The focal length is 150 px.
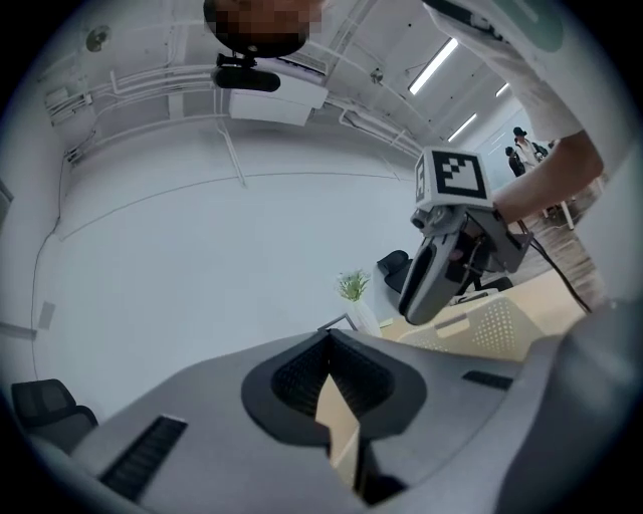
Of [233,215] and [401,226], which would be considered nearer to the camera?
[233,215]

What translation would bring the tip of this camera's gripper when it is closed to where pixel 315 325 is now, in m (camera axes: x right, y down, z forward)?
(-0.046, 0.349, 0.729)

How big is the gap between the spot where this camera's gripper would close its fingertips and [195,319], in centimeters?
83.9

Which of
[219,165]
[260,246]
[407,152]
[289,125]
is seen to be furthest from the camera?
[407,152]

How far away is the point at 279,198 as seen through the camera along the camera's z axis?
1113 mm

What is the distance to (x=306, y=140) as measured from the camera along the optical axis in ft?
5.45

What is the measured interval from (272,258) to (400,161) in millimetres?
3694

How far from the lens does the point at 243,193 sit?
99.6cm

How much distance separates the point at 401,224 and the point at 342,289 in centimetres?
145.7

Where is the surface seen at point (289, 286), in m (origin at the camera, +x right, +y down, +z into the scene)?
(-0.192, 0.176, 0.877)

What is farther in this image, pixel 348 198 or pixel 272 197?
pixel 348 198

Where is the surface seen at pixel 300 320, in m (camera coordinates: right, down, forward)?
(-0.122, 0.364, 0.819)

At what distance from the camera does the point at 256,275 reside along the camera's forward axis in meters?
0.82

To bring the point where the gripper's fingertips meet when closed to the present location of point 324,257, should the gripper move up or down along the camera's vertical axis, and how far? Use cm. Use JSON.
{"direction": "up", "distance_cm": 4.9}

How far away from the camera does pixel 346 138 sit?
2.21 metres

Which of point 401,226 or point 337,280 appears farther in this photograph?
point 401,226

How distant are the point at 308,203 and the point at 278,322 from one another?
3.042ft

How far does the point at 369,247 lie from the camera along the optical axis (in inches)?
51.19

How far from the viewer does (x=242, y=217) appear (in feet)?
3.03

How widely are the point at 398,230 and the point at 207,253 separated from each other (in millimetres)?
1792

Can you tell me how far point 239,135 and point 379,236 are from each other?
1816 mm

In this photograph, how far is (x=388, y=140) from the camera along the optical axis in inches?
81.62

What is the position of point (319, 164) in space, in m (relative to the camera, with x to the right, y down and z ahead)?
(-0.027, -1.028, 1.527)

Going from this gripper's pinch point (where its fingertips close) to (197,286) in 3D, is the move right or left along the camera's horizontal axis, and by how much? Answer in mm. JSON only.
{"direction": "left", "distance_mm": 662}

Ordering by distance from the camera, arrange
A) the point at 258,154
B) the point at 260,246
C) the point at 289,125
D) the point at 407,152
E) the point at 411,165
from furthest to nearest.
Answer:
1. the point at 411,165
2. the point at 407,152
3. the point at 289,125
4. the point at 258,154
5. the point at 260,246

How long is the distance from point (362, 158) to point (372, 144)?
106.6 cm

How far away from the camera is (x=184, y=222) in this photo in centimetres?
73.9
